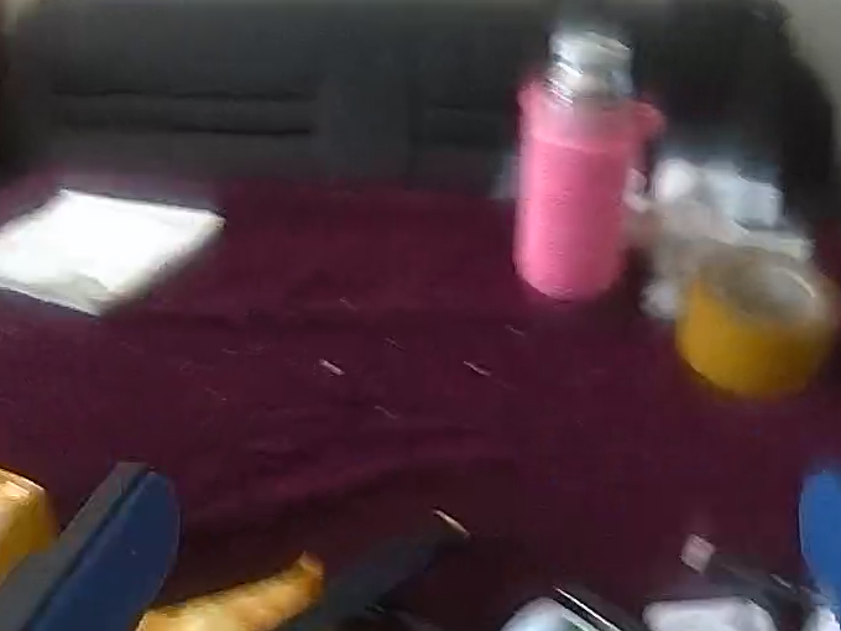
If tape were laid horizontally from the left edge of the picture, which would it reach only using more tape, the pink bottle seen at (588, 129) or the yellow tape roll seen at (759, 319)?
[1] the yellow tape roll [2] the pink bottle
1
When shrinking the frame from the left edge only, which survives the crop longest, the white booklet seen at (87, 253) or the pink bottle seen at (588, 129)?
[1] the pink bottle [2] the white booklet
1
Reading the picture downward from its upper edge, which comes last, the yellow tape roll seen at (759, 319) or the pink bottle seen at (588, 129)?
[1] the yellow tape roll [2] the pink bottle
1
